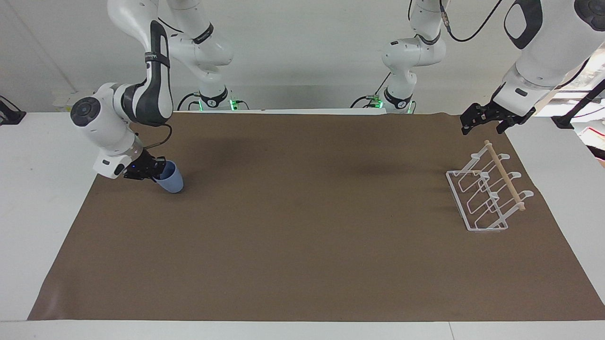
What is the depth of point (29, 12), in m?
1.455
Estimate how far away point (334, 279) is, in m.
0.845
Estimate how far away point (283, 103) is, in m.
2.007
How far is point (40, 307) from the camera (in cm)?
78.7
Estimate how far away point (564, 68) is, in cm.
50.5
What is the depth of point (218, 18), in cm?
151.8
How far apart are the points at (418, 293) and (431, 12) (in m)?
0.894
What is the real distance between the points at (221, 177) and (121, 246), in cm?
36.9
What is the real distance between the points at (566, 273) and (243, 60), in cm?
172.2
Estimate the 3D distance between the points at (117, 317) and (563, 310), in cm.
122.2
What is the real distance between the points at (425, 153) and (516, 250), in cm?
42.8
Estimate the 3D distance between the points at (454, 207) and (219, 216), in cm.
79.3
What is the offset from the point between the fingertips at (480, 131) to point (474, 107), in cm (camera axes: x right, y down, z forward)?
-6.7, -4.4, -8.7
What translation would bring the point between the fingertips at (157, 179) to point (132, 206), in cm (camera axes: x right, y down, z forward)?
-9.2, 9.1, 1.7
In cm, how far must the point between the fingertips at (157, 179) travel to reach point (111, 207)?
18.5
